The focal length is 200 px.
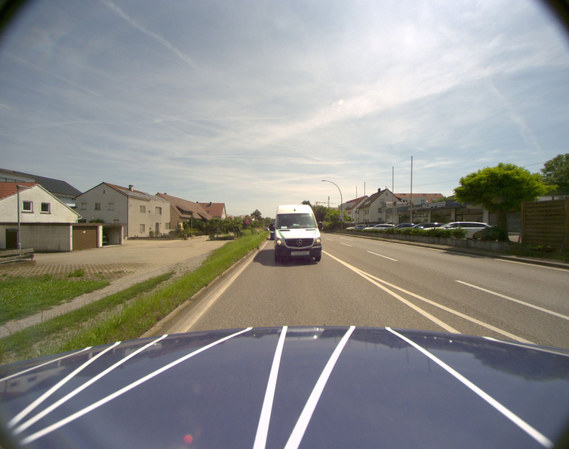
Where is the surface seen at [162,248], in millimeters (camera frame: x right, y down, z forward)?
(-12656, 2280, 20469)

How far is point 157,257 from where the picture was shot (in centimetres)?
1379

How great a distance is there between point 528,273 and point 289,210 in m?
8.36

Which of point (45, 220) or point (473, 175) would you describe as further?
point (45, 220)

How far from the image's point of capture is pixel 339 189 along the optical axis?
118ft

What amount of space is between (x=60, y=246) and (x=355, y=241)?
26.4 metres

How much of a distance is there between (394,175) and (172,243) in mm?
28222

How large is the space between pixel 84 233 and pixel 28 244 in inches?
149

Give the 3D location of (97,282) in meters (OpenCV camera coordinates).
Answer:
(-7.30, 2.15, 7.77)

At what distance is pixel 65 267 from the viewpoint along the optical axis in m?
10.9

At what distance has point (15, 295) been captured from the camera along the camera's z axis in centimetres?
582

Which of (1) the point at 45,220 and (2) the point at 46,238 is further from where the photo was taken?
(1) the point at 45,220

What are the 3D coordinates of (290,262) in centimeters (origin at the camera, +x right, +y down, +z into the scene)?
(23, 159, 885)

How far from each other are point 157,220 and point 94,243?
2118cm

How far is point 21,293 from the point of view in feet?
20.1

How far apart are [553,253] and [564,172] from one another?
4149 centimetres

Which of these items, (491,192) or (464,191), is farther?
(464,191)

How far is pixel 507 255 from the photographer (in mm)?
8511

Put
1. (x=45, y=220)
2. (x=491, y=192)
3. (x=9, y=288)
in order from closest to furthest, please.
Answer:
(x=9, y=288), (x=491, y=192), (x=45, y=220)

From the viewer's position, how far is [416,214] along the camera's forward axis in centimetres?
3372

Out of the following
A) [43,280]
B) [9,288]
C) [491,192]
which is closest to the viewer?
[9,288]

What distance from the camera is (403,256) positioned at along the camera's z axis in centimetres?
1001

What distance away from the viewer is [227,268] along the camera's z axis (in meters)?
7.05
